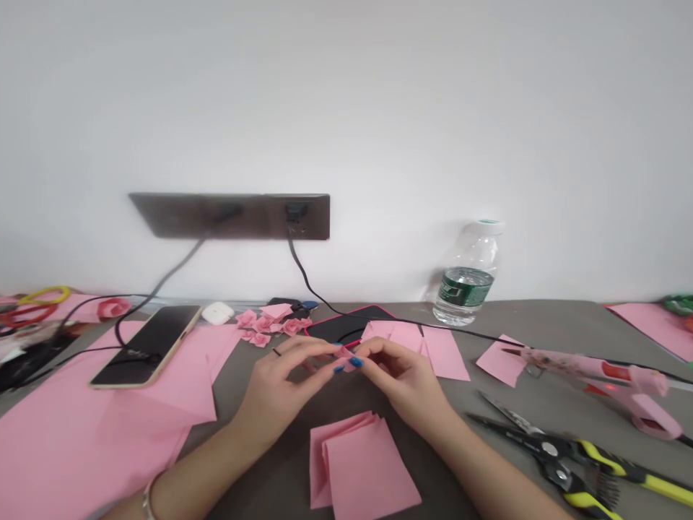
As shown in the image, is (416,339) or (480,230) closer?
(480,230)

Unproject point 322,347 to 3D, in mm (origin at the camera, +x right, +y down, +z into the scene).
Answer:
(-26, 122, 236)

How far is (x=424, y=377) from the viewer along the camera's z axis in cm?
23.2

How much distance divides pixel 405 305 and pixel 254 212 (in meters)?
0.336

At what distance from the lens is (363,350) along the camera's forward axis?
0.252 metres

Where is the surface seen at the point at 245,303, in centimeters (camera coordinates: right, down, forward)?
(-19.5, 11.1, 41.6)

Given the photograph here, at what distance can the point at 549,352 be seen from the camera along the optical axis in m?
0.294

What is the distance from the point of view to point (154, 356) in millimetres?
288

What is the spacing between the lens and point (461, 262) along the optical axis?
1.112ft

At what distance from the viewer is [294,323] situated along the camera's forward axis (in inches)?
13.94

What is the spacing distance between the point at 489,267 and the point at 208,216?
385mm

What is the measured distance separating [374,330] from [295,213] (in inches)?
10.07

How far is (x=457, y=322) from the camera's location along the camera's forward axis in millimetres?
397

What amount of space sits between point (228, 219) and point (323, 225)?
0.128 meters

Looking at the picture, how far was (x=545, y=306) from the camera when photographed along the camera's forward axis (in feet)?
1.482

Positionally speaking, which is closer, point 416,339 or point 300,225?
point 300,225

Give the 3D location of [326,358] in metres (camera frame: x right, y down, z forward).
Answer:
(-0.025, 0.155, 0.266)

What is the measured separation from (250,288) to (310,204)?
0.235 m

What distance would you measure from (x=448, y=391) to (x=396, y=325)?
0.118m

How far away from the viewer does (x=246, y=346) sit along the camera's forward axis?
31.9cm
